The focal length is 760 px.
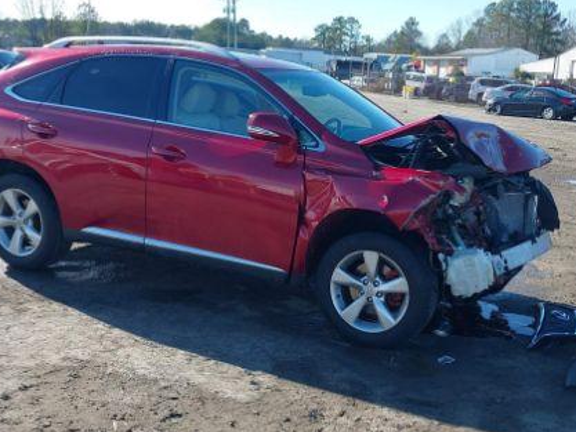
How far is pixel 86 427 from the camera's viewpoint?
3874 millimetres

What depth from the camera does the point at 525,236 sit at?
5432 millimetres

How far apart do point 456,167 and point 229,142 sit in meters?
1.55

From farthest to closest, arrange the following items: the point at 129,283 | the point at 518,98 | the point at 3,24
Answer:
the point at 3,24 → the point at 518,98 → the point at 129,283

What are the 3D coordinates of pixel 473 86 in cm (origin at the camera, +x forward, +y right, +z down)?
(4673, 1140, -800)

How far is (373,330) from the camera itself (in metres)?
4.91

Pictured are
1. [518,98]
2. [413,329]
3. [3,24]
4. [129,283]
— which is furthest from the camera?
[3,24]

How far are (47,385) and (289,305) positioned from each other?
2.04 meters

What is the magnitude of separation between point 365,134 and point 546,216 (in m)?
1.52

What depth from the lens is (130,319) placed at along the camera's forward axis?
17.9 ft

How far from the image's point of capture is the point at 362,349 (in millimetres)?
4989

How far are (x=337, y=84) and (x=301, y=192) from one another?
170 centimetres

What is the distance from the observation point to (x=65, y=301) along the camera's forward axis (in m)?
5.76

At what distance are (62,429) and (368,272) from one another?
81.5 inches

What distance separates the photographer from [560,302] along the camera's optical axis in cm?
605

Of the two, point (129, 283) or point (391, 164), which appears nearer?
point (391, 164)

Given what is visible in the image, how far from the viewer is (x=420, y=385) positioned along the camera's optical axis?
449 cm

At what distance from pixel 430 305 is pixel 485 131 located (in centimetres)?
127

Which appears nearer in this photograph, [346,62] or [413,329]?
[413,329]

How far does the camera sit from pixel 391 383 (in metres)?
4.51

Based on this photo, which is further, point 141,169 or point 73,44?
point 73,44

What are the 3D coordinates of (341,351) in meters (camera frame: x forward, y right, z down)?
(4.97, 0.35, 0.89)

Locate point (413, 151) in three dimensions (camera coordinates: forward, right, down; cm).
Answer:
(520, 86, -44)
